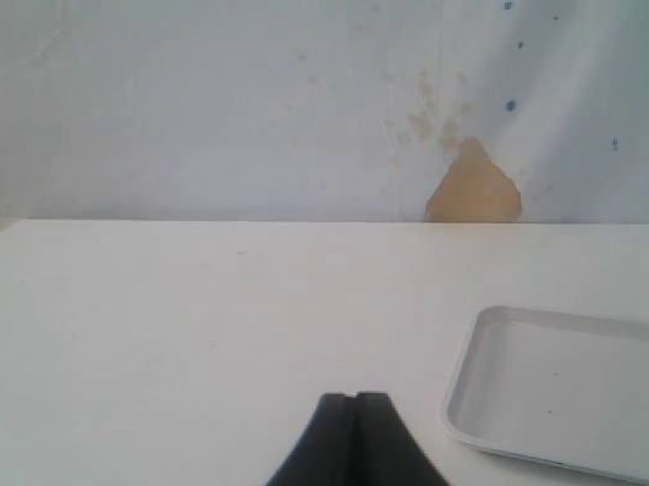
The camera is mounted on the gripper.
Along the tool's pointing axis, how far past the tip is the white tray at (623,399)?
around 25.9 cm
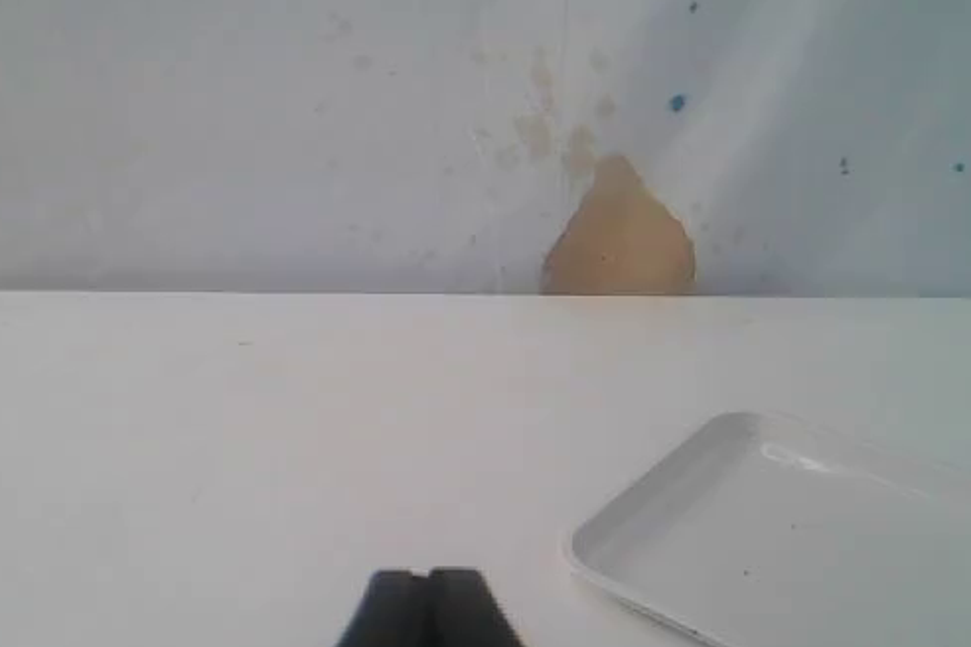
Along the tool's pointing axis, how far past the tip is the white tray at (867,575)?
around 26.1 cm
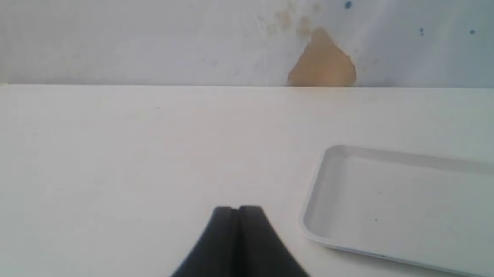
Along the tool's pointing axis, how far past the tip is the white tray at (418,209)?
around 26.4 cm
